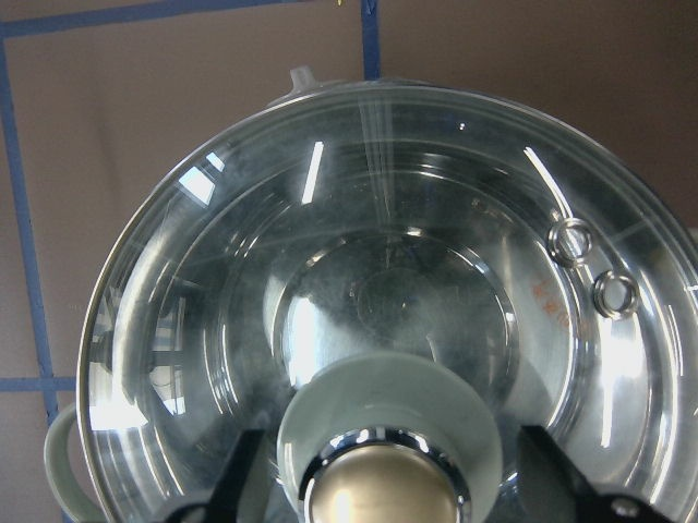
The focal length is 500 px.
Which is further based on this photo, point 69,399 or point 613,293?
point 69,399

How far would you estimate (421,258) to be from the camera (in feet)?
0.871

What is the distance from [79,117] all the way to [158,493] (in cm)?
24.0

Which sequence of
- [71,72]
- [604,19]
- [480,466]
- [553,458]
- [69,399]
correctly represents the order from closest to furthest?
[553,458], [480,466], [604,19], [71,72], [69,399]

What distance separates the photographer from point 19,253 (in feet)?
1.122

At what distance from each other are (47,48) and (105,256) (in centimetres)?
13.8

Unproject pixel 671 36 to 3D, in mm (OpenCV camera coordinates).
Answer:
(177, -124, 280)

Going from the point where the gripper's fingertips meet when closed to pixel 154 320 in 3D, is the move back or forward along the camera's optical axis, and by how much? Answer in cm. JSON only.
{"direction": "forward", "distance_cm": 4.8}

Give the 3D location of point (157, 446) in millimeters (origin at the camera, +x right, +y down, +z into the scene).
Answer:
(-85, 81, 215)

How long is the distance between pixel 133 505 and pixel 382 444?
132 millimetres

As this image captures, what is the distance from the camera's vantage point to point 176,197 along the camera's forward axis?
7.51 inches

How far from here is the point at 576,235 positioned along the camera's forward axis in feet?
0.637

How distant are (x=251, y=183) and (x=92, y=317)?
0.079 metres

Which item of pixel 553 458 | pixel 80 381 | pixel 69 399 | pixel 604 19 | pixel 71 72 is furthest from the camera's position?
pixel 69 399

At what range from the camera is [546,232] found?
8.52 inches

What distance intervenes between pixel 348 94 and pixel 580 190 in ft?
0.293

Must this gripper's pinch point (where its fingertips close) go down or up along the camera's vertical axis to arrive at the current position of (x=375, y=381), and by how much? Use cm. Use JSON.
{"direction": "up", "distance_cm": 2.3}

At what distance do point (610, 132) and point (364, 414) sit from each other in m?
0.237

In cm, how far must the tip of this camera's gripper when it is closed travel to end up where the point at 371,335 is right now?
11.7

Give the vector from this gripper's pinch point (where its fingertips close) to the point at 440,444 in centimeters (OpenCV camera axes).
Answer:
(1.2, -0.9, -2.2)

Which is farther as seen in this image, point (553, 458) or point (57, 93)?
point (57, 93)

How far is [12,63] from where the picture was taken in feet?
1.064

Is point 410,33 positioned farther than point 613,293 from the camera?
Yes

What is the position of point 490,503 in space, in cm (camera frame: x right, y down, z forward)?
(4.0, 7.4, 15.1)

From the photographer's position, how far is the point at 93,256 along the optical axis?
1.103ft

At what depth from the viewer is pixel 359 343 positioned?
276mm

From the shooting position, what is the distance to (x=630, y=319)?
0.192 meters
